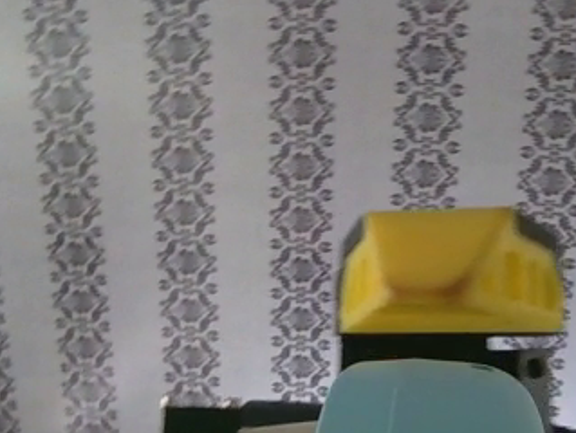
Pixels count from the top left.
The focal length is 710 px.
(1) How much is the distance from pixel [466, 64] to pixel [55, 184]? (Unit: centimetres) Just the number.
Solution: 48.9
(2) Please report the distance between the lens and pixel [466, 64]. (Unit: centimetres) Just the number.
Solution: 72.1
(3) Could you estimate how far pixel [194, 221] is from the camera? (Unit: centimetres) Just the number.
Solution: 83.6
